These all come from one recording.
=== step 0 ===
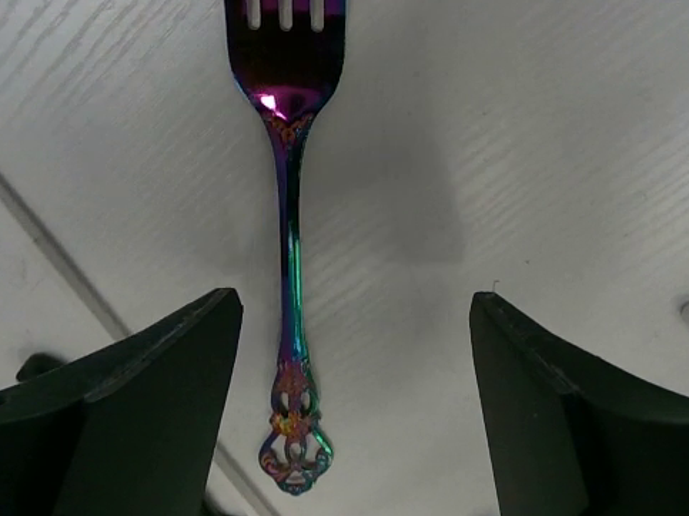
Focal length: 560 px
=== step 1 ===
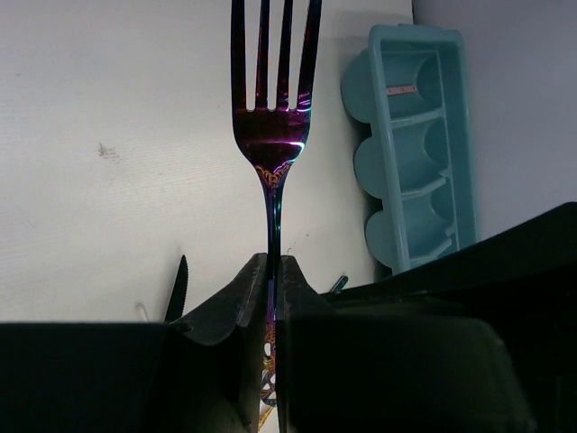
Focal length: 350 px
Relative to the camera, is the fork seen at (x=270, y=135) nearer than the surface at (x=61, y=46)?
yes
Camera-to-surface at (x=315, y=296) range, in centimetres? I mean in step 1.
9.7 centimeters
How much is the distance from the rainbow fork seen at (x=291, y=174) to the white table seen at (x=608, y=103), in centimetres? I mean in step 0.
8.3 centimeters
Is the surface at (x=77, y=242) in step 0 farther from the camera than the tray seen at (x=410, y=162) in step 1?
no
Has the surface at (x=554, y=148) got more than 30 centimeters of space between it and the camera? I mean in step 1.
yes
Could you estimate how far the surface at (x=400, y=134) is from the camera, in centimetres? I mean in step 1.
65.2 centimeters
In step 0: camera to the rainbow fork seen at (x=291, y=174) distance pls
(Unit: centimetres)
14.0 centimeters
